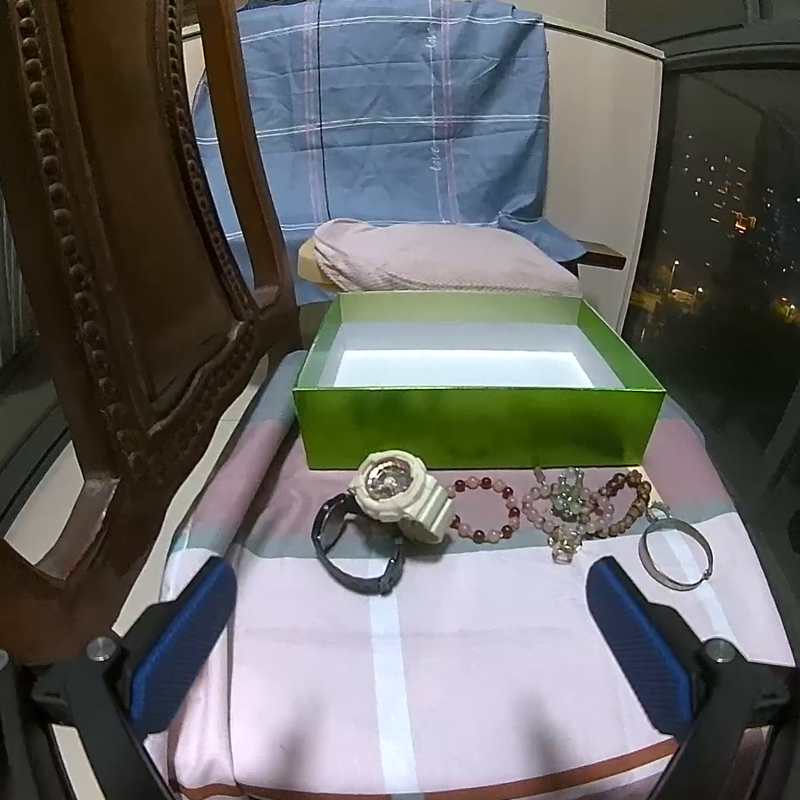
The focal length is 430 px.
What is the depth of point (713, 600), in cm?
21.6
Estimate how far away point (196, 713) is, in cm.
16.2
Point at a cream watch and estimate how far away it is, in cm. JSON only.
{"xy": [391, 486], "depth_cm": 23.8}
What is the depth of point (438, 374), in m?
0.436
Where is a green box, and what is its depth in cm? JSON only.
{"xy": [415, 363], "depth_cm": 45.5}
